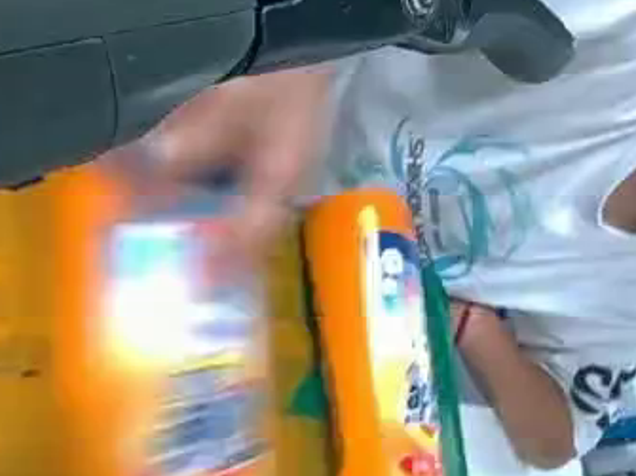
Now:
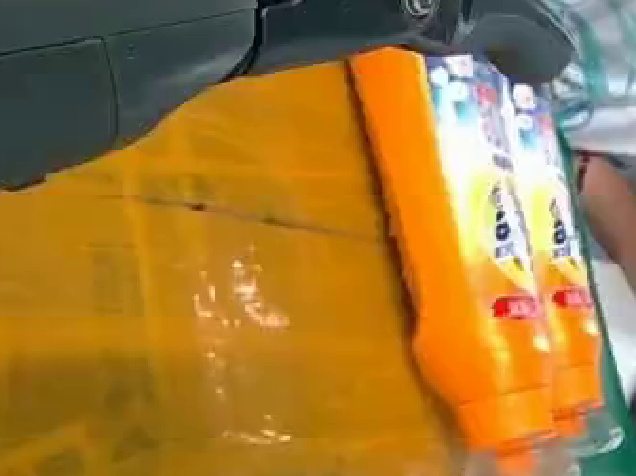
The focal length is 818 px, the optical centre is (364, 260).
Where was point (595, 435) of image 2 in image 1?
out of view
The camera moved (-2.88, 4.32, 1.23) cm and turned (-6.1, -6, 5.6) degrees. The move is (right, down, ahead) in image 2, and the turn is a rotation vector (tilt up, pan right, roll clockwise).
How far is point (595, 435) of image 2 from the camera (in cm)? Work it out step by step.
In image 1: out of view, so can't triangulate
Estimated depth ≈ 48.2 cm
